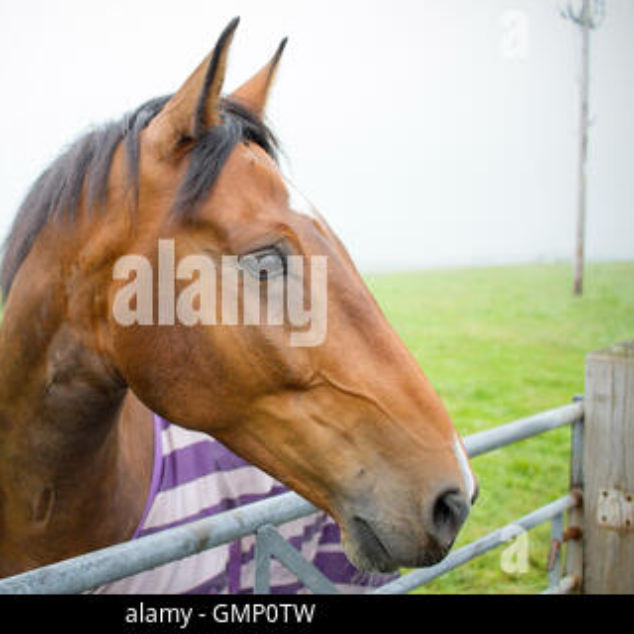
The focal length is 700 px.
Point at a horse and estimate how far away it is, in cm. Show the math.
Position in the image: (195, 375)
Edges: (44, 173), (365, 585)
Span in pixels = √((365 − 44)² + (585 − 173)²) = 522 px
True span ≈ 68.4 cm
Depth = focal length × true span ÷ span in pixels = 700 × 68.4 ÷ 522 = 91.7 cm
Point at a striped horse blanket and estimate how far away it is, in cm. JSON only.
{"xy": [187, 500], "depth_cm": 121.6}
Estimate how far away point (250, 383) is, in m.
0.848
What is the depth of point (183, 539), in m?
0.812
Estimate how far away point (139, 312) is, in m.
0.886
